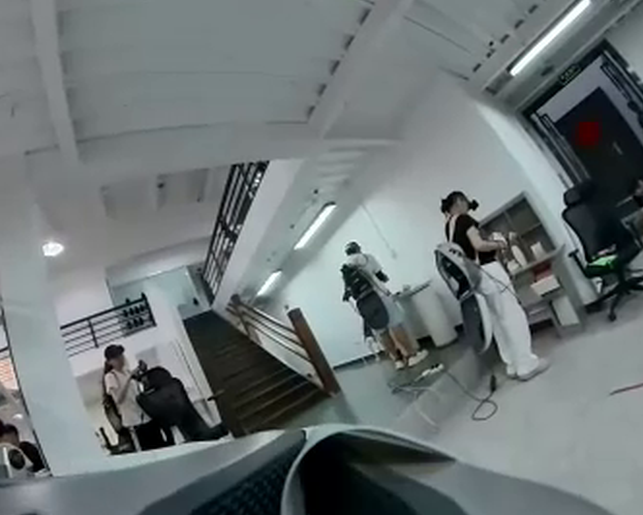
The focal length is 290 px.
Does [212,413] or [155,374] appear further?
[212,413]

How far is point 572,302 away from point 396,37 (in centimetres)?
272.3

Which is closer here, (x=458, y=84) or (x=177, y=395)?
(x=177, y=395)

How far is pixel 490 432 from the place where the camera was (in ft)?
4.935

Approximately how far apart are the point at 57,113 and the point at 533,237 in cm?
372.6

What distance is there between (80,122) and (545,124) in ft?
20.207

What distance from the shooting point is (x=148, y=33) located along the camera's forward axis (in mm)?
1338

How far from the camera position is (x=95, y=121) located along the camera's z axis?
159.7 centimetres

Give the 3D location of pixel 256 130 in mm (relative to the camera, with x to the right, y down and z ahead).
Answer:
(-552, -1109, 2447)

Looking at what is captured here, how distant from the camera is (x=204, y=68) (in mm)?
1753

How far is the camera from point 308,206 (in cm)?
444.4

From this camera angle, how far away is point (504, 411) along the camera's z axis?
5.386ft

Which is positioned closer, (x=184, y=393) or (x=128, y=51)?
(x=128, y=51)

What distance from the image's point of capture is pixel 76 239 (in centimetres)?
596.8

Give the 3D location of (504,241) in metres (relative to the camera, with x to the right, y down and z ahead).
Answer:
(1.417, -0.151, 2.096)

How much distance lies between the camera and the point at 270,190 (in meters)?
3.581

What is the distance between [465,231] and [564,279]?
1.087 meters
